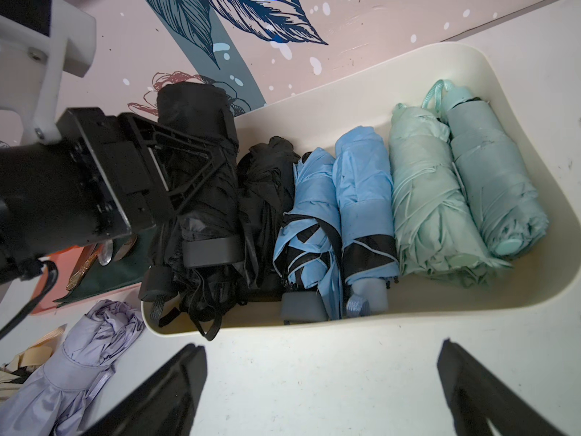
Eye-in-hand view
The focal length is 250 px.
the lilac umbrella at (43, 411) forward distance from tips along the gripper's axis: 8.4 cm.
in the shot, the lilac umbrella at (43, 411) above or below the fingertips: Below.
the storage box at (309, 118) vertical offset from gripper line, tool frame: 4.9 cm up.
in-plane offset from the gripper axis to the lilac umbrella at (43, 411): 30.1 cm to the left, then 20.8 cm down.
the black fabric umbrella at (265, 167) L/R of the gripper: Left.
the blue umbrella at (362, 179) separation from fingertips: 15.7 cm.
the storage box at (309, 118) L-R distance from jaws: 1.6 cm to the left.
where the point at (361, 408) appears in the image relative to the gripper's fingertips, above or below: Below.
